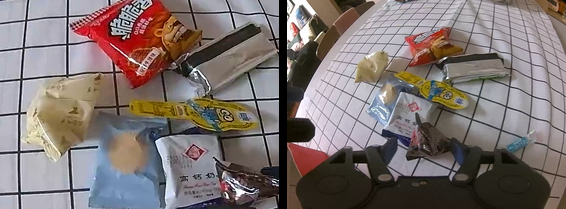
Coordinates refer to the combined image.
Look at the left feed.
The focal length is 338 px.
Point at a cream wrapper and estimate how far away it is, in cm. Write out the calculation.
Position in the image: (62, 117)
Edges: (46, 154), (73, 76)
Apparent size = √((73 − 46)² + (154 − 76)²) = 83 px
True size ≈ 6.5 cm
Depth = focal length × true size / apparent size = 338 × 6.5 / 83 = 26.5 cm
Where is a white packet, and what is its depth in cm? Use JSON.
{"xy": [189, 171], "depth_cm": 28.3}
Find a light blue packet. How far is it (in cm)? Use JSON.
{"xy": [124, 166], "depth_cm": 28.5}
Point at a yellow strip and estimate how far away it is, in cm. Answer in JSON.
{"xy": [194, 112], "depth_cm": 30.2}
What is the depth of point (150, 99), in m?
0.324
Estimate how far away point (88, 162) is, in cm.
29.8
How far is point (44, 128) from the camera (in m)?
0.252
